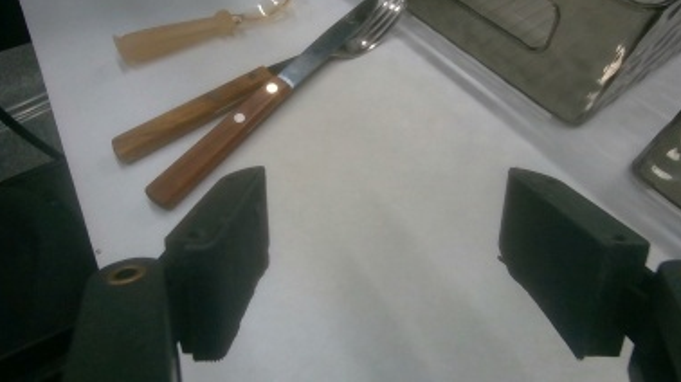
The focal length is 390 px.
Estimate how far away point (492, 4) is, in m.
0.277
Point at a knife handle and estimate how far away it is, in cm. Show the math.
Position in the image: (170, 188)
Edges: (155, 202), (282, 80)
Size in pixels = √((282 - 155)² + (202 - 80)²) = 176 px
Physical size ≈ 9.7 cm
Distance from the camera = focal length × physical size / size in pixels = 390 × 9.7 / 176 = 21.5 cm
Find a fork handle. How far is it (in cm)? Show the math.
Position in the image: (148, 44)
Edges: (119, 51), (232, 23)
Size in pixels = √((232 - 119)² + (51 - 23)²) = 116 px
Physical size ≈ 7.7 cm
Distance from the camera = focal length × physical size / size in pixels = 390 × 7.7 / 116 = 25.9 cm
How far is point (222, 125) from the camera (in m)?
0.215
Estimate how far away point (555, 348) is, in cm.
15.7
